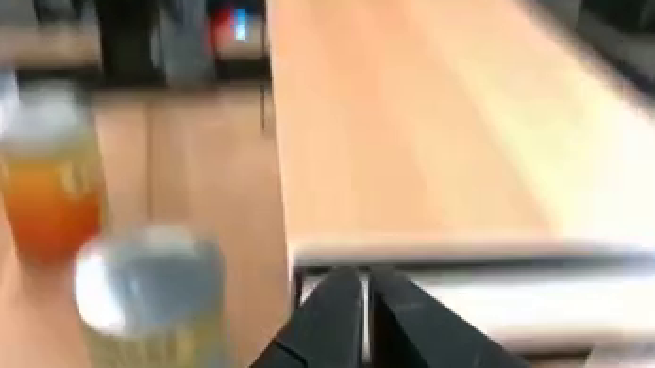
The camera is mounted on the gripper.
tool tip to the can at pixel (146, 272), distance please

~19.3 centimeters.

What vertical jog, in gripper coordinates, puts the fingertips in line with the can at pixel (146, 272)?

Down 7.5 centimeters.

